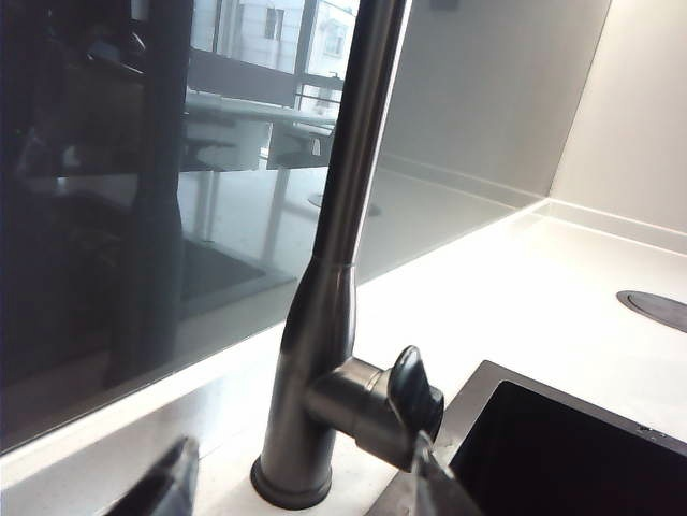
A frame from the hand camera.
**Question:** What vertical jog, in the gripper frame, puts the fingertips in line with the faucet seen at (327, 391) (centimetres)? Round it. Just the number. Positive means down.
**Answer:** 10

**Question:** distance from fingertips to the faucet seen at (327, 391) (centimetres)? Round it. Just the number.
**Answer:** 16

